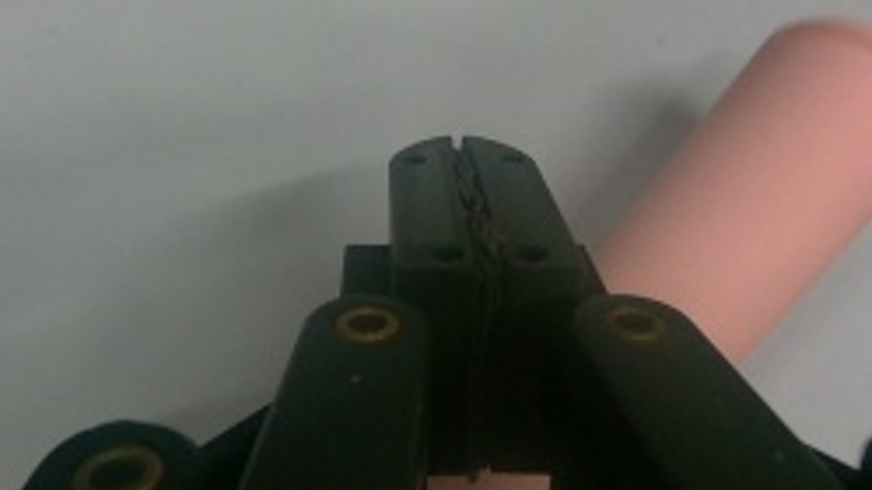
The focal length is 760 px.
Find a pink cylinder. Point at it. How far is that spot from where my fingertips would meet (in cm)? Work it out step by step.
Where the fingertips would meet: pixel (449, 230), depth ≈ 11.4 cm
Pink cylinder: pixel (814, 134), depth ≈ 10.6 cm
Ahead = object depth - fingertip depth = 10.6 - 11.4 = -0.8 cm
Right of the fingertips ≈ 5.0 cm
Down from the fingertips ≈ -1.4 cm
Total distance = √(ahead² + right² + down²) = √((-0.8)² + 5.0² + (-1.4)²) = 5.3 cm
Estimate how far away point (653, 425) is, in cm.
5.9
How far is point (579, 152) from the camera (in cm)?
14.0
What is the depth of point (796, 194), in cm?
10.3
